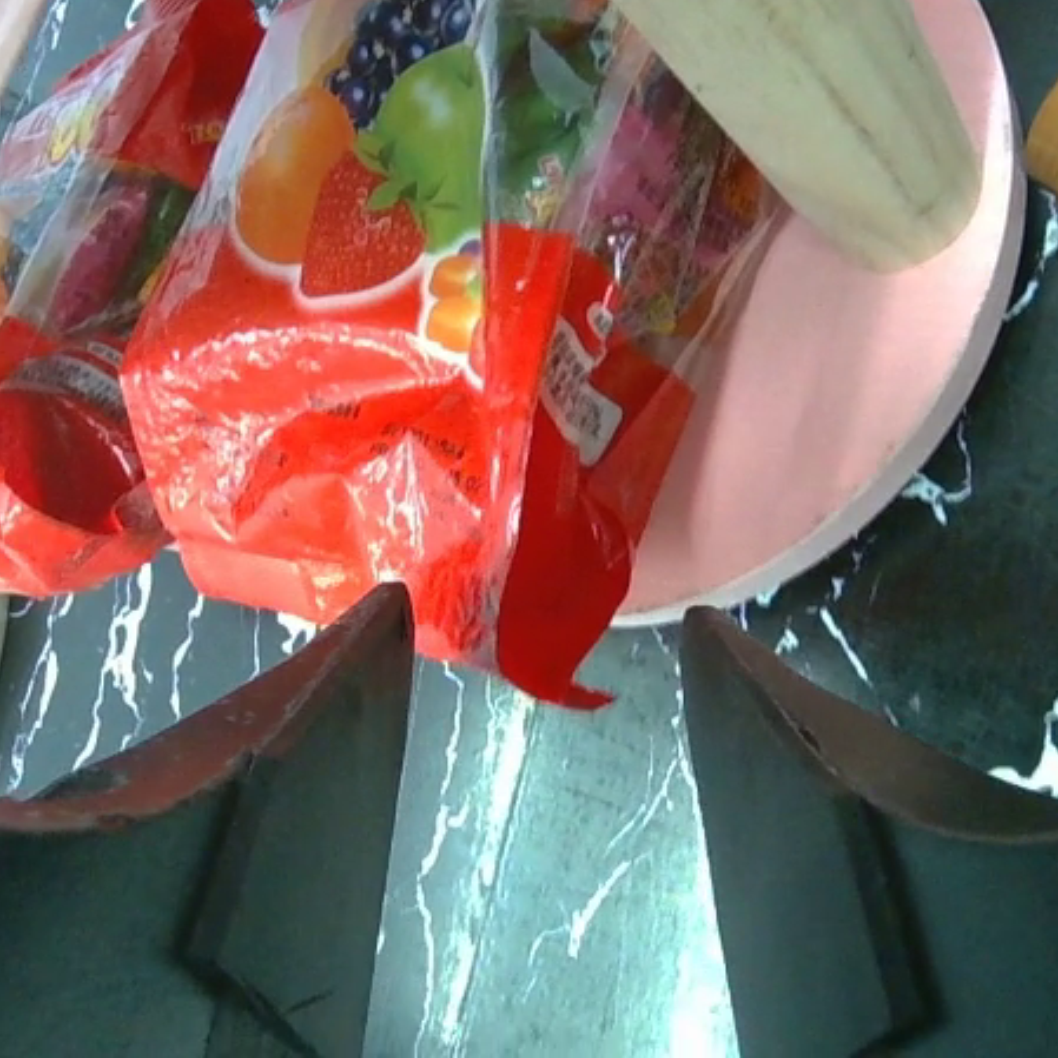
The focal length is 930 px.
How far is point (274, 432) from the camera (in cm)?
18.9
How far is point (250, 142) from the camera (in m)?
0.191
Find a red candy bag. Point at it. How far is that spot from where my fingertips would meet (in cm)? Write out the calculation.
Where the fingertips would meet: pixel (535, 623), depth: about 14.9 cm
Red candy bag: pixel (22, 493), depth: about 22.2 cm
Ahead = object depth - fingertip depth = 22.2 - 14.9 = 7.3 cm
Right of the fingertips: about -12.5 cm
Down from the fingertips: about -2.2 cm
Straight-line distance = sqrt(ahead^2 + right^2 + down^2) = sqrt(7.3^2 + (-12.5)^2 + (-2.2)^2) = 14.6 cm
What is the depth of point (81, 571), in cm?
24.3
